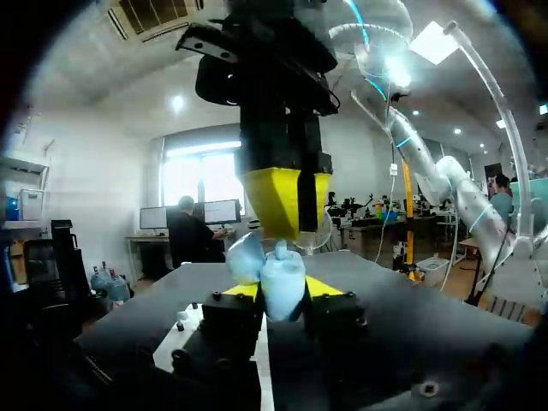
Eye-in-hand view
| camera range to the light-blue earbud case @ (280, 276) | 0.09 meters |
| camera range to pixel (230, 145) | 2.81 meters |
| camera range to pixel (188, 134) | 2.73 meters |
